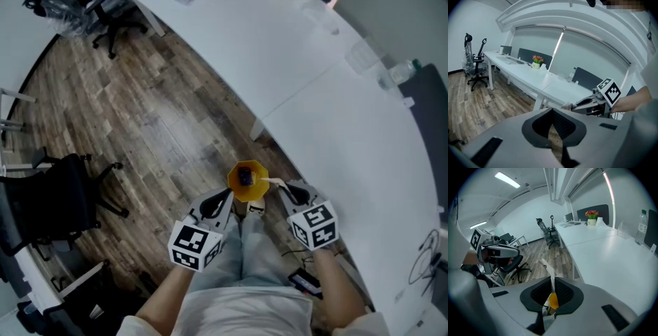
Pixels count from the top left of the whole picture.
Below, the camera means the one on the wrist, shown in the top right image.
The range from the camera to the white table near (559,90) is 38.7cm.
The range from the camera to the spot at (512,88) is 119.7cm.
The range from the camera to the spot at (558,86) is 46.0cm.
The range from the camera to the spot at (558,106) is 116.9cm.
